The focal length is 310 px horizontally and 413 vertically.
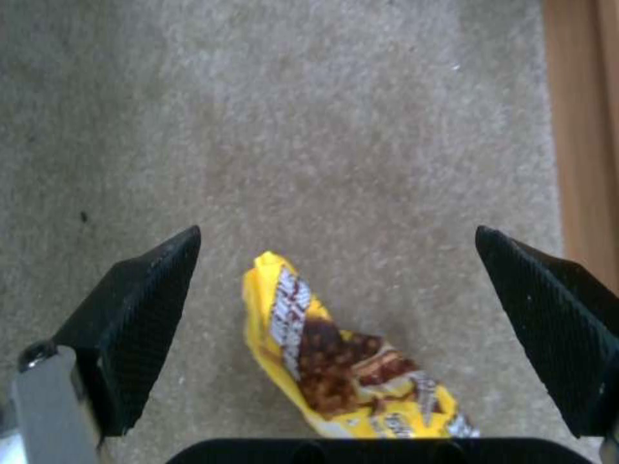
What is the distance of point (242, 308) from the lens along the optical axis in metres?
0.221

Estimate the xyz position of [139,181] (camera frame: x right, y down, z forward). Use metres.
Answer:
(-0.116, -0.025, 0.212)

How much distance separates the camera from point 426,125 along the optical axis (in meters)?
0.277

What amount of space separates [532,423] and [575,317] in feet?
0.849

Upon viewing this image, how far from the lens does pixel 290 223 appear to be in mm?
236

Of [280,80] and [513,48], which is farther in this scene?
[513,48]

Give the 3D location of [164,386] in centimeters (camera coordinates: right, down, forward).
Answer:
(-9.5, 7.6, 20.3)

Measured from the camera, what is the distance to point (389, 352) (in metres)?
0.215

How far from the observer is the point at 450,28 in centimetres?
29.7

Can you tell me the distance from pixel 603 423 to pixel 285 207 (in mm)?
191

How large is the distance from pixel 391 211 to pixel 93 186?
0.216m

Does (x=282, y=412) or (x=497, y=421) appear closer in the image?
(x=282, y=412)

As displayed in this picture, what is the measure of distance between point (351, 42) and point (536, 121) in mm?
200

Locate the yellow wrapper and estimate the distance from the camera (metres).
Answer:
(342, 361), 0.208 metres

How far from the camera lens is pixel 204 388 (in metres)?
0.209

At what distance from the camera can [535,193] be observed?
0.300 m

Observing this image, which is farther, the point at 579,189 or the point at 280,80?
the point at 579,189

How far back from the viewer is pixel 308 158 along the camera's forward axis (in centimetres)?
24.5
